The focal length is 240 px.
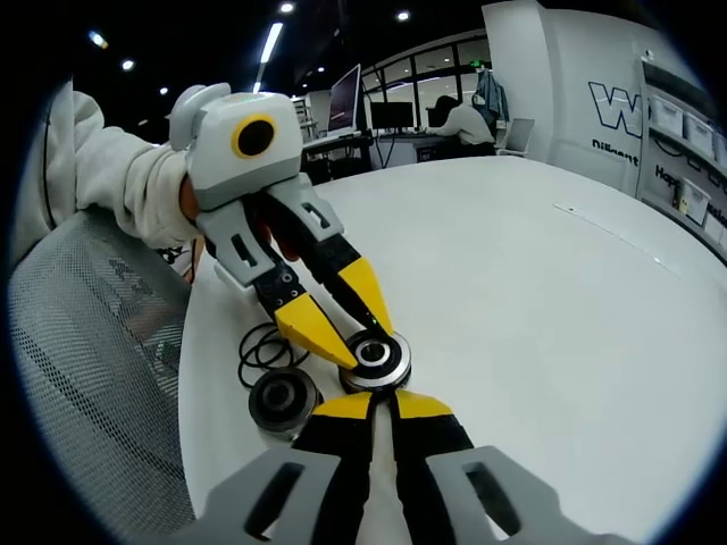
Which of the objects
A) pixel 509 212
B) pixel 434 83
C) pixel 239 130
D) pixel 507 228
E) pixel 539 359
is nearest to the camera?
pixel 239 130

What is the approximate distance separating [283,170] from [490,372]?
0.182 metres

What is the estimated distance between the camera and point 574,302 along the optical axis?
154 millimetres

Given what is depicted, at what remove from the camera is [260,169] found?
0.401 feet

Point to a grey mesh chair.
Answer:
(102,341)

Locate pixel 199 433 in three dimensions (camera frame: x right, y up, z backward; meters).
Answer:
(-0.114, -0.100, -0.101)

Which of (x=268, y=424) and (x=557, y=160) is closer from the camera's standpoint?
(x=268, y=424)

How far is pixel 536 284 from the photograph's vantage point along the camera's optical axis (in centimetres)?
18.0

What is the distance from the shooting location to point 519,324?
149 millimetres

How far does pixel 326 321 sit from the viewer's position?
0.382ft

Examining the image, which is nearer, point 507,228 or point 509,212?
point 507,228

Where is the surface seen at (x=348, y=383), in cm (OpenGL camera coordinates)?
(-1.4, -5.5, -11.8)

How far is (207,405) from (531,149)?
253.6 centimetres

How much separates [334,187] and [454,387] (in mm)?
500

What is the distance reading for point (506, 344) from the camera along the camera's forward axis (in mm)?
138

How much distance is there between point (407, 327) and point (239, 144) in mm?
157

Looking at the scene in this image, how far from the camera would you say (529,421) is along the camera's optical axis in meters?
0.093

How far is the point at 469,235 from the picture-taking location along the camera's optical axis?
263mm
